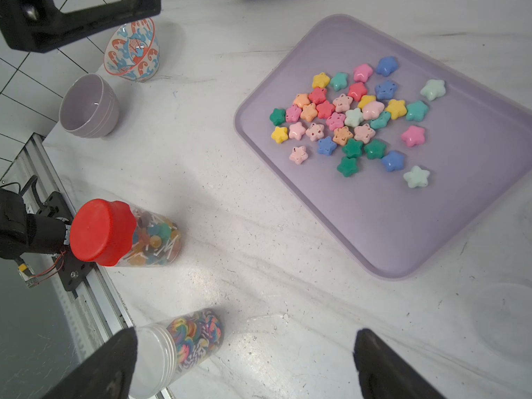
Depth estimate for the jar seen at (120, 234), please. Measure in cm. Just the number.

25.7

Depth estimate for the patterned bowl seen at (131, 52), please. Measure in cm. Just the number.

47.4

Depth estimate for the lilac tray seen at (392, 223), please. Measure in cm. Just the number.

26.9

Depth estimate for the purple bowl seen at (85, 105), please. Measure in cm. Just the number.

47.0

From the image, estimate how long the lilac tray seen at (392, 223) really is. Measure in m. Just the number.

0.314

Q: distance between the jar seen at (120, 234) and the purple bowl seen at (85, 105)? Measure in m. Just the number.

0.357

